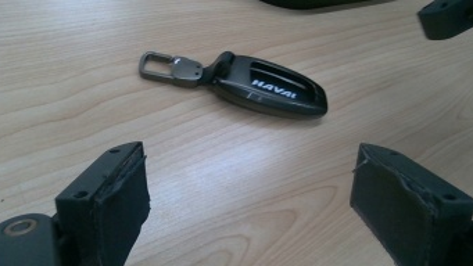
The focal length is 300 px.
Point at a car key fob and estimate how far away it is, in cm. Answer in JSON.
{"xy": [261, 86], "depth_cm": 21.3}
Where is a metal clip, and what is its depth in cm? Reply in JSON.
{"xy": [185, 74], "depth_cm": 20.3}
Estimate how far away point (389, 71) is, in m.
0.292
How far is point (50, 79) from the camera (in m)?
0.181
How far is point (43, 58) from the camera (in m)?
0.186
